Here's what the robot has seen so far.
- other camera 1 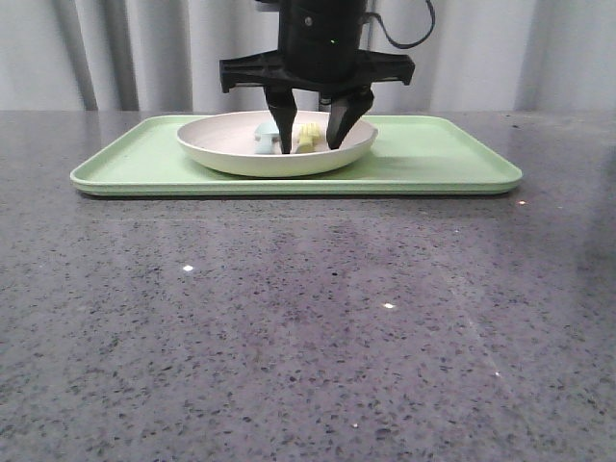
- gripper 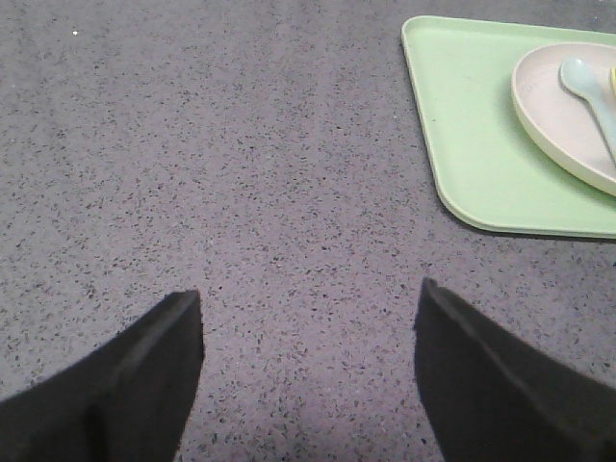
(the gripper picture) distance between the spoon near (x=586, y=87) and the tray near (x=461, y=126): 133 mm
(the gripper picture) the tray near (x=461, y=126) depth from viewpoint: 382 mm
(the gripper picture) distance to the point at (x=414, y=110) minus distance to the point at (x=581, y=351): 123 mm
